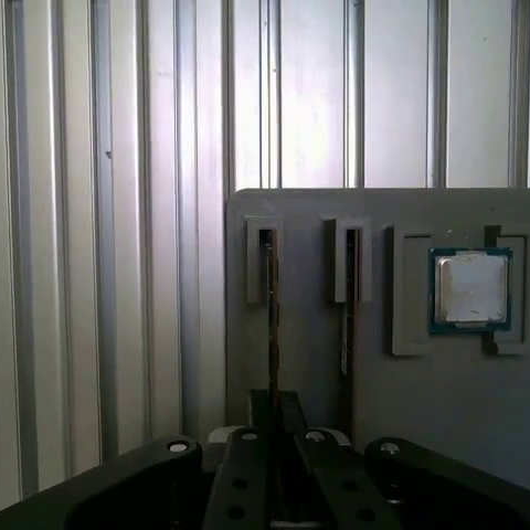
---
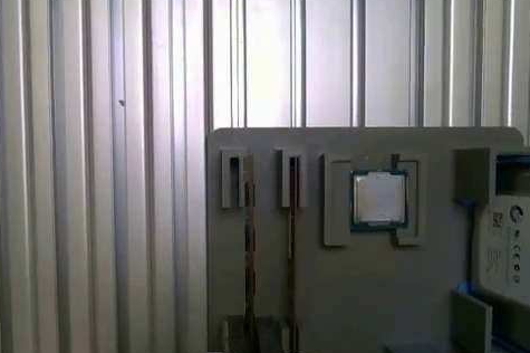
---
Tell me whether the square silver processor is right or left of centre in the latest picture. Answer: right
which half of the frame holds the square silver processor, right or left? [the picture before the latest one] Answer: right
